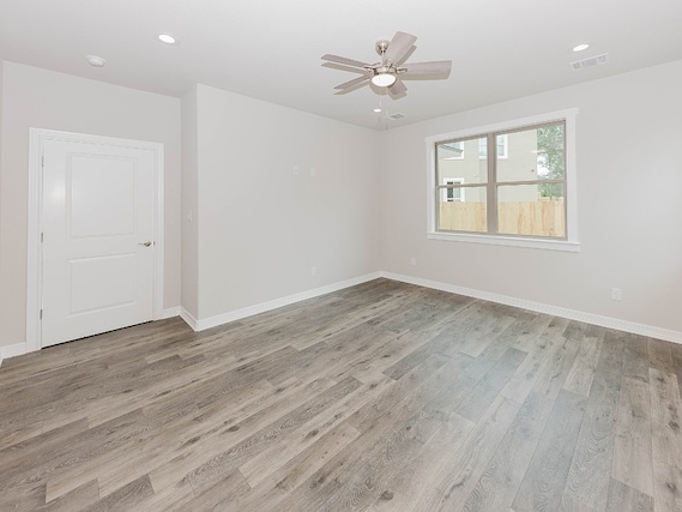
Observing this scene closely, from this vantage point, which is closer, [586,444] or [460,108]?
[586,444]

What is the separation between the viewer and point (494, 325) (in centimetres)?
369

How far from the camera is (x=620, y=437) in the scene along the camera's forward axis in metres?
1.90

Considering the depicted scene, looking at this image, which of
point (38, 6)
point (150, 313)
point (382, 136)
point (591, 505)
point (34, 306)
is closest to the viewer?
point (591, 505)

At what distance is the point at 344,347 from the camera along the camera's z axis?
128 inches

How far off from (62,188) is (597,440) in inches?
197

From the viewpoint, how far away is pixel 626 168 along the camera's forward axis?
3.37 metres

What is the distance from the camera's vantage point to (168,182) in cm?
407

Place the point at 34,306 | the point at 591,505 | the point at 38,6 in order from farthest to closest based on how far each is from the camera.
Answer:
the point at 34,306, the point at 38,6, the point at 591,505

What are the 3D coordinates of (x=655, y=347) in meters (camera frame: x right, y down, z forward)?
(3.05, 0.88, 3.06)

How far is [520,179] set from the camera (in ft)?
14.3

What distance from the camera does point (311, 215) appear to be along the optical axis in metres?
4.95

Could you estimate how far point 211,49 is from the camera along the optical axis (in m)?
2.89

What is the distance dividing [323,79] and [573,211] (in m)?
3.30

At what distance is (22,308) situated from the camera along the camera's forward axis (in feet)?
10.6

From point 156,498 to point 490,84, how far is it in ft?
15.0

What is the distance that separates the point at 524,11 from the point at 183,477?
3681 mm

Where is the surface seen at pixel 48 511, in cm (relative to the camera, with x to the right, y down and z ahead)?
(-134, 117, 152)

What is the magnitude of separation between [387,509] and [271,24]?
3220 millimetres

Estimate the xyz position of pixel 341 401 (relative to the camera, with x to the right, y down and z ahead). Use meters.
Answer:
(0.00, 1.05, 2.35)

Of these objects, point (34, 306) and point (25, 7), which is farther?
point (34, 306)

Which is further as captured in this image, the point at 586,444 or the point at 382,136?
the point at 382,136

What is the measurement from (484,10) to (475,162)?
8.97ft
